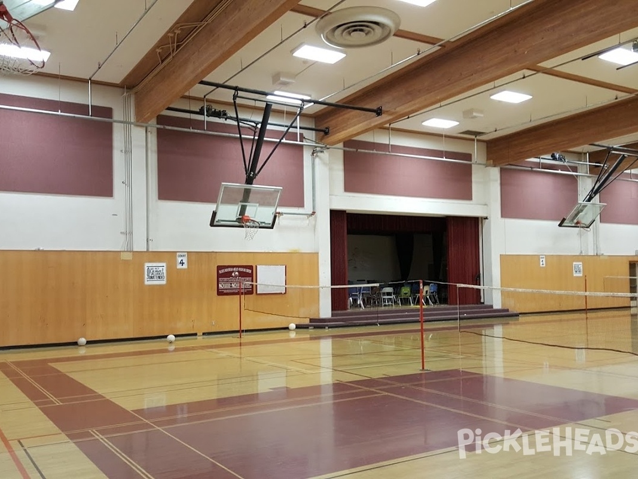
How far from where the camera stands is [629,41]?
42.4 feet

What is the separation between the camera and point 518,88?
54.6 ft

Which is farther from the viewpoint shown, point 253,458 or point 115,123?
point 115,123

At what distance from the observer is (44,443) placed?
19.0 ft

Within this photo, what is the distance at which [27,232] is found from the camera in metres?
14.2

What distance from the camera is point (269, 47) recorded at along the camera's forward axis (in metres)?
13.4

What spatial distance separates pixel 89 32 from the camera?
488 inches

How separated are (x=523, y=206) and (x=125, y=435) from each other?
20.7m

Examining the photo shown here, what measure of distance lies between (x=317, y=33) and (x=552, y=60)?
6.76 m

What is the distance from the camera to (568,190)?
25121mm

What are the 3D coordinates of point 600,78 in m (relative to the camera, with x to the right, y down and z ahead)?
(7.78, -4.45, 15.97)

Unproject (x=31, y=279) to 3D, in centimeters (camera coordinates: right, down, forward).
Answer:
(-713, 99, 1415)

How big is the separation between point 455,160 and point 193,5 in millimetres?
12738

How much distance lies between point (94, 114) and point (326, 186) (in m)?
7.44

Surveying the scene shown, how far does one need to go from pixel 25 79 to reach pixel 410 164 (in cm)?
1264

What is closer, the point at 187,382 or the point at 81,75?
the point at 187,382

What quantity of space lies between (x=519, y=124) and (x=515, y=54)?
8114 millimetres

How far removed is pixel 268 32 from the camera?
12.6 meters

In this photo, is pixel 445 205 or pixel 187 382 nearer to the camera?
pixel 187 382

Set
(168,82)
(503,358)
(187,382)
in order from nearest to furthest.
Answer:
(187,382) < (503,358) < (168,82)

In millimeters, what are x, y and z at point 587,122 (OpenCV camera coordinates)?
(9170, -3993, 19696)

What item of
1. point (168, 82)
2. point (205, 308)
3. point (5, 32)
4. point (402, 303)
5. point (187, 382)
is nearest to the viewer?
point (5, 32)

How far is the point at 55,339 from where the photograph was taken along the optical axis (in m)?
14.4
